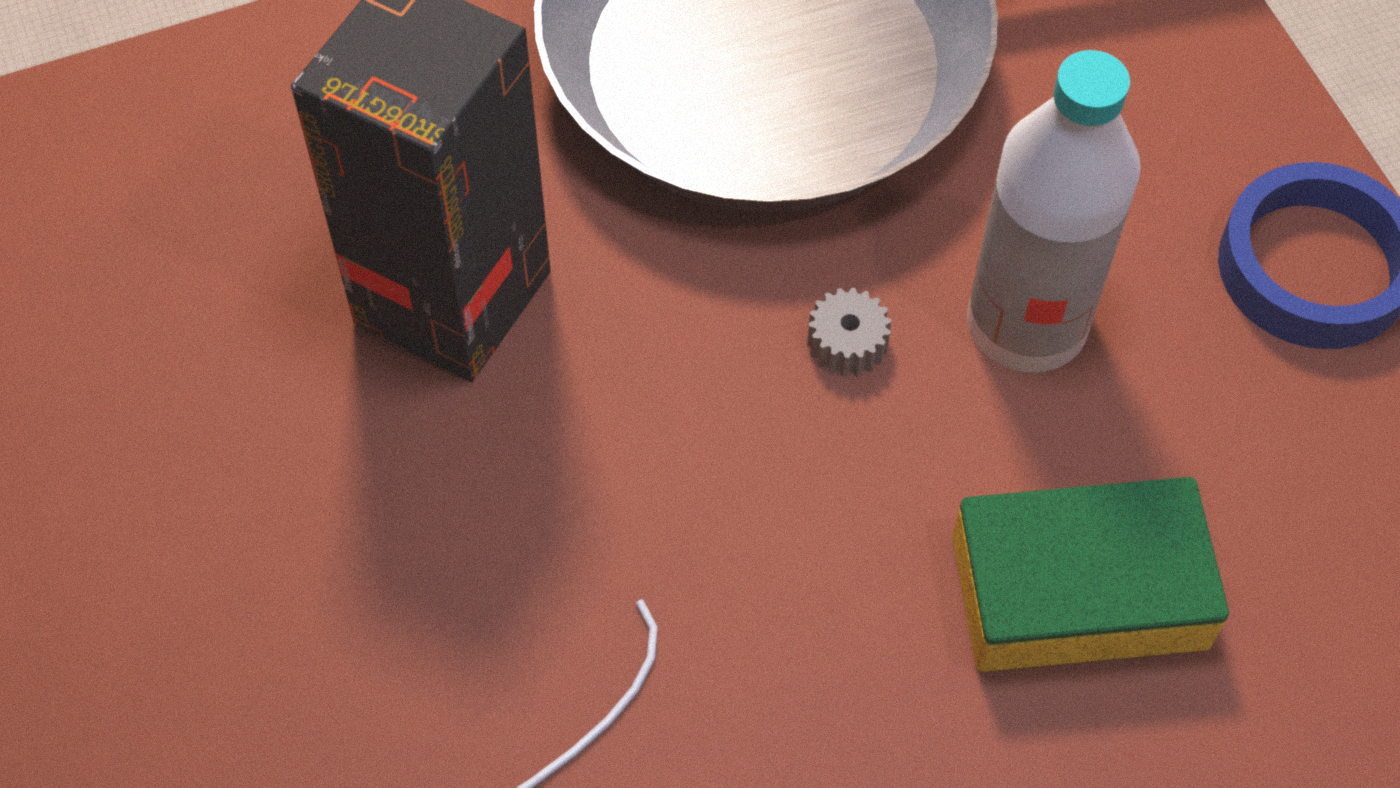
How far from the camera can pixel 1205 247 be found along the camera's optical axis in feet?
3.47

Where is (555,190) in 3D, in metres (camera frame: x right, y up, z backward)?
(-0.075, 0.105, -1.072)

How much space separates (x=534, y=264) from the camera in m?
1.02

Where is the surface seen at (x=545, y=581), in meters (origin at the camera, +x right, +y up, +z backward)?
(-0.072, -0.087, -0.963)

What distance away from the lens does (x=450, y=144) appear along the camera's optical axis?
86.4 centimetres

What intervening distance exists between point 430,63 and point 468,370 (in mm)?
185

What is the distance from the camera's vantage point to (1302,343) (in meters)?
1.03

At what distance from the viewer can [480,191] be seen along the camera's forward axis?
3.005ft

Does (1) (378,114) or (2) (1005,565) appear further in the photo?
(2) (1005,565)

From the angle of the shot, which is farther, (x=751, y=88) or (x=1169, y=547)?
(x=751, y=88)

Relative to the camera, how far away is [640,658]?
3.097 ft

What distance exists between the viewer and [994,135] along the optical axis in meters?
1.09

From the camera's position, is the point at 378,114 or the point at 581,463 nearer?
the point at 378,114

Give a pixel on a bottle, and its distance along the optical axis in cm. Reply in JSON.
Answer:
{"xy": [1055, 219], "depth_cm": 90.7}

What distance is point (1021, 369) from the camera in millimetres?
1019

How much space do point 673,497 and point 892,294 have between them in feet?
0.52

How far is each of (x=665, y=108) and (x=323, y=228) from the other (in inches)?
7.46

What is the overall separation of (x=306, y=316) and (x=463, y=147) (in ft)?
0.64
